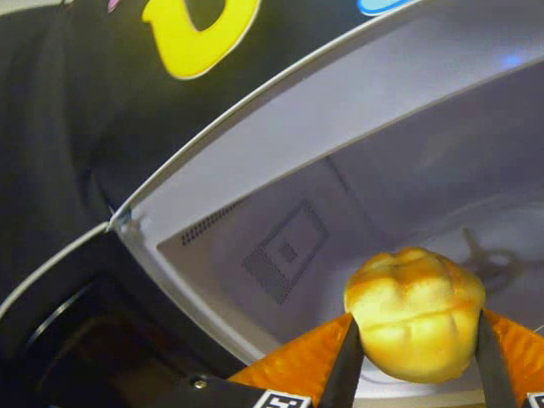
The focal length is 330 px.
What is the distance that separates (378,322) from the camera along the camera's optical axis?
11.8 centimetres

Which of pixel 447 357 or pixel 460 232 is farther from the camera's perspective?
pixel 460 232

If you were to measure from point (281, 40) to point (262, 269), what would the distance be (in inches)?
15.13

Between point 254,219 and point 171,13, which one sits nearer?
point 254,219

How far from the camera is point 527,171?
25.2cm

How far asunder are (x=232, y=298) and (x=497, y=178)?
0.927ft

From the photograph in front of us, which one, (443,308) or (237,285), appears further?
(237,285)

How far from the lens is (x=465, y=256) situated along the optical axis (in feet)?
0.792

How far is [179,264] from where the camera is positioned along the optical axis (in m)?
0.182

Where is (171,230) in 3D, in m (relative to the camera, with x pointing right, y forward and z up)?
(-0.052, 0.161, -0.015)

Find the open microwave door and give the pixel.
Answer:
[72, 305]

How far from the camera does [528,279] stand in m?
0.172

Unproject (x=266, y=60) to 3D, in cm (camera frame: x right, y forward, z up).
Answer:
(-2.6, 46.5, 24.4)

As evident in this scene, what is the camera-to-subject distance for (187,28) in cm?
52.2

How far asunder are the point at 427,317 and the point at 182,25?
644 mm

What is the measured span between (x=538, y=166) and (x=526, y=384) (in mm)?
285

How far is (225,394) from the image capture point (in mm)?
81

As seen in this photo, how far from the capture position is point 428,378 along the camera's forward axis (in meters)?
0.102

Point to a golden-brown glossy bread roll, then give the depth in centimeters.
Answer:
(415, 311), 11.2 centimeters
